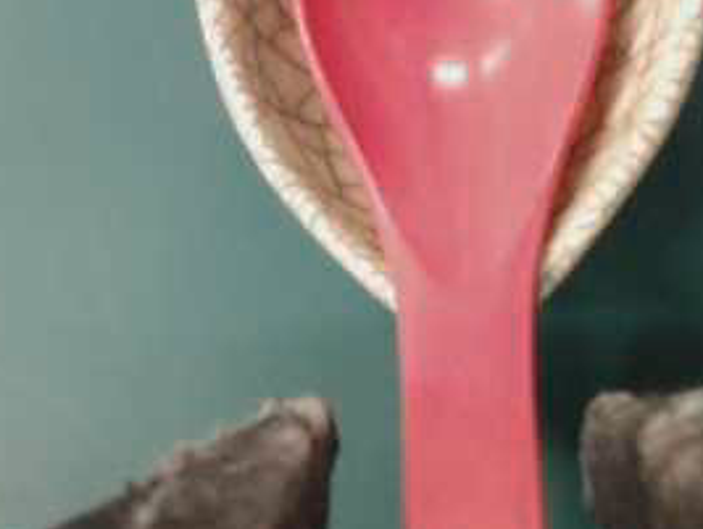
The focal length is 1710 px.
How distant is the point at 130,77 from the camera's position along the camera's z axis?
0.778ft

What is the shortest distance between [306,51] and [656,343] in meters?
0.056

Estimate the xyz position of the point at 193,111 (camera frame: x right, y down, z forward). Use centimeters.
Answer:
(-2.1, -2.1, 23.4)

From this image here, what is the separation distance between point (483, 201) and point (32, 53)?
79 millimetres

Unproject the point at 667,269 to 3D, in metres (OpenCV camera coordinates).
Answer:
(0.040, 0.001, 0.217)

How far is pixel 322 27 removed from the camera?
0.701 ft

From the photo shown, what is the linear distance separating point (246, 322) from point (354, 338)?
0.046ft

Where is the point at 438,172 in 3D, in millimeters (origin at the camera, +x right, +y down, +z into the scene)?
(10, -11, 199)

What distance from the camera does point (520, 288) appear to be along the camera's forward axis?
18.4cm

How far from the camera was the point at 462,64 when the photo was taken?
0.211m

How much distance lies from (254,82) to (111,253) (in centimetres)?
3.3

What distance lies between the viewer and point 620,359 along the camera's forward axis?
0.695ft

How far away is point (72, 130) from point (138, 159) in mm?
11

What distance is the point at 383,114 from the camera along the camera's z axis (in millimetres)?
206

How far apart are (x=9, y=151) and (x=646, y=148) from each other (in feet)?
0.289

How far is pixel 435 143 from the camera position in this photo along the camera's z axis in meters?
0.203

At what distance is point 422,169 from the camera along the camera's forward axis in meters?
0.199

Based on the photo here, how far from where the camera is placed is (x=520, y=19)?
0.698 ft
